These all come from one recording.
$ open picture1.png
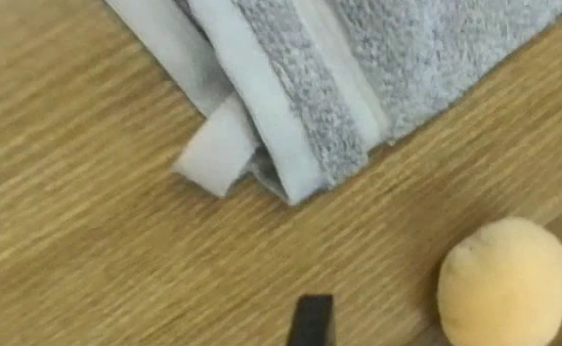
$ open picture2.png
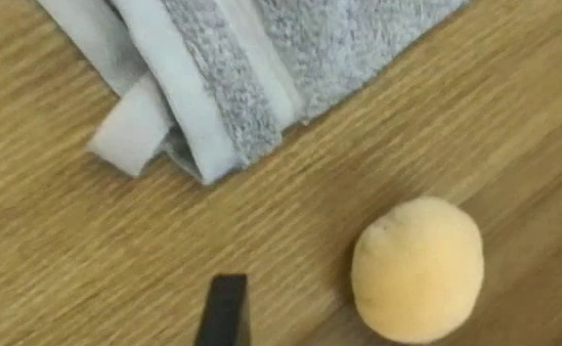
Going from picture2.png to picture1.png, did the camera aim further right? no
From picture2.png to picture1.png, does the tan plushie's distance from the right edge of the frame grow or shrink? shrink
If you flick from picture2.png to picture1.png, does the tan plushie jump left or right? right
